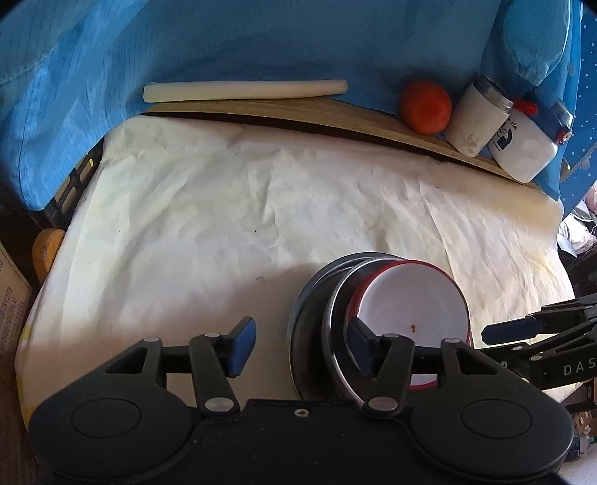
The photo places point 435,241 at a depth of 30.3 cm.
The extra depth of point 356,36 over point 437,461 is 20.4 cm.
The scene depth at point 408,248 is 28.8 cm.
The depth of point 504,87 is 26.0 cm.
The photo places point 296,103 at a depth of 27.8 cm.
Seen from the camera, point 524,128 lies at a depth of 26.8 cm.
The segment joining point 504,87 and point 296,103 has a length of 30.3 cm.
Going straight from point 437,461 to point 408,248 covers 26.9 cm.
